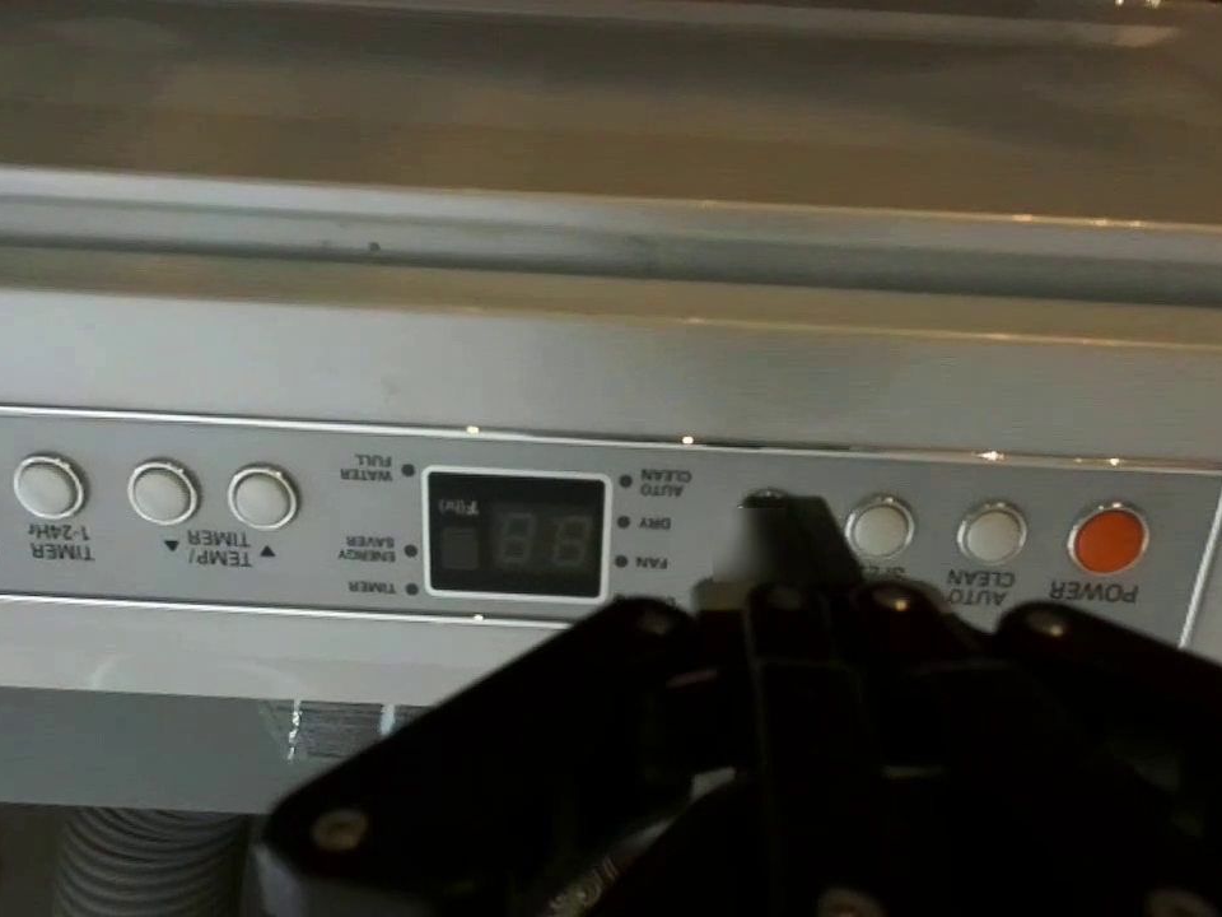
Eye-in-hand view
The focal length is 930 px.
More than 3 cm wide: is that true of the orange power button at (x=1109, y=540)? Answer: No
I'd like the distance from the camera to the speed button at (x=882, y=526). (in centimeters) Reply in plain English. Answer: The depth of the speed button at (x=882, y=526) is 21.3 cm.
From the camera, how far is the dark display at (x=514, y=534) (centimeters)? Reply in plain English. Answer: From where the picture was taken, the dark display at (x=514, y=534) is about 21.4 cm away.
